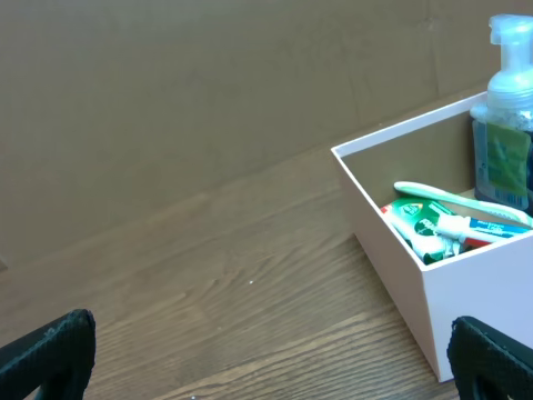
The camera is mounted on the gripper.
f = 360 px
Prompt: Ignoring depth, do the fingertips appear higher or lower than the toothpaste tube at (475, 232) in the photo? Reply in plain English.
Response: In the photo, the fingertips appear lower than the toothpaste tube at (475, 232).

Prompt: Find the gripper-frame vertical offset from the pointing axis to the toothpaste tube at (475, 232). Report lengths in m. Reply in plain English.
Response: The TCP, moving up or down in the gripper's frame to center on the toothpaste tube at (475, 232), needs to go 0.073 m down.

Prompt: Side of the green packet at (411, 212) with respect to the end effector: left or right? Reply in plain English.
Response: The green packet at (411, 212) is positioned to the gripper's right.

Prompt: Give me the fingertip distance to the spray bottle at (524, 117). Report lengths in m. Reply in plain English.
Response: The distance separating the spray bottle at (524, 117) from the fingertips is 0.283 m.

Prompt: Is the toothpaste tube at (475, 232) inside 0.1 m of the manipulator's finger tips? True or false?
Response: false

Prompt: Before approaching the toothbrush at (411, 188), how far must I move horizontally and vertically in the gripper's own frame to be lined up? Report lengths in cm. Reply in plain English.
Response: The sideways and vertical offset from the gripper's axis to the toothbrush at (411, 188) is 13.5 cm to the right and 7.4 cm down.

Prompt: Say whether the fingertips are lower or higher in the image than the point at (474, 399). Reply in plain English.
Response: In the image, the fingertips appear higher than the point at (474, 399).

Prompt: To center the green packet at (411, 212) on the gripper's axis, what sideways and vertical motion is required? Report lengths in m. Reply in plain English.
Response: To line the gripper up with the green packet at (411, 212) in its own frame, it should move 0.129 m to the right and 0.088 m down.

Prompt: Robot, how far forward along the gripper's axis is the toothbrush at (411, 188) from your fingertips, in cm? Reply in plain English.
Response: The forward offset of the toothbrush at (411, 188) from the gripper's fingertips along the approach axis is 25.6 cm.

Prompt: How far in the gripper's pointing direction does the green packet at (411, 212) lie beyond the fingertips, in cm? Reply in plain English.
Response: Along where the gripper points, the separation between its tips and the green packet at (411, 212) is 23.1 cm.

